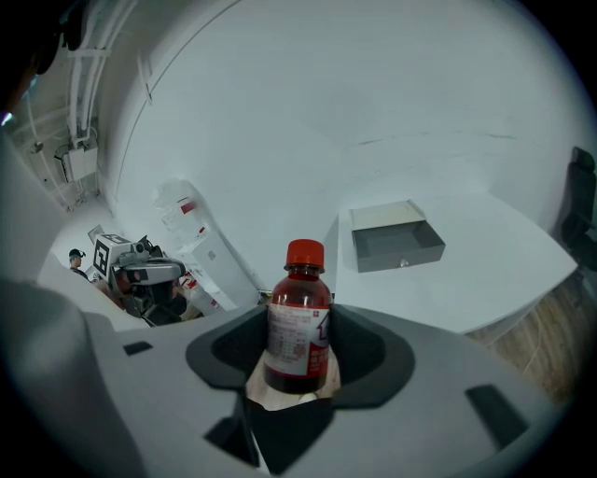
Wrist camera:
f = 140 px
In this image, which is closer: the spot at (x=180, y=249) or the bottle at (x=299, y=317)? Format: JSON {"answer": "bottle at (x=299, y=317)"}
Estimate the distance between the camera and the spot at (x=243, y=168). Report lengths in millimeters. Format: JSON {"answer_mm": 669}
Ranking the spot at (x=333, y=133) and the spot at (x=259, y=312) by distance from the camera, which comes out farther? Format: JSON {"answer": "spot at (x=333, y=133)"}
